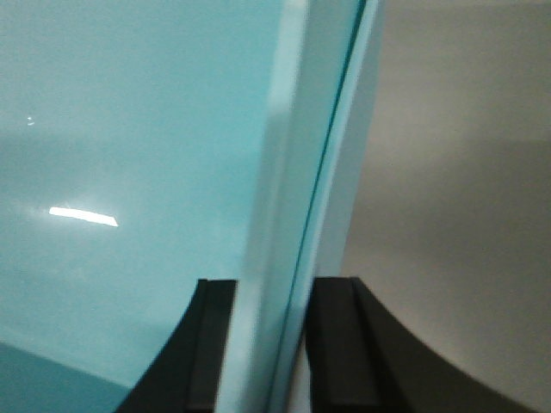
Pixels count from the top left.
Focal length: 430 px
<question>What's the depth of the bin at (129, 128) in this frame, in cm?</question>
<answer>19.9</answer>
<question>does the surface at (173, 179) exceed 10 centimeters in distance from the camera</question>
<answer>yes</answer>
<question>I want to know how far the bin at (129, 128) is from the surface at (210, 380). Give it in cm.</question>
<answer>14.9</answer>
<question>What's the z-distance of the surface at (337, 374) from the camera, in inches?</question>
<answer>3.2</answer>
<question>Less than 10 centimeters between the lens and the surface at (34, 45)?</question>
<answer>no</answer>
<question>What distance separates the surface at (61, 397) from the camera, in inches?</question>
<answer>8.3</answer>
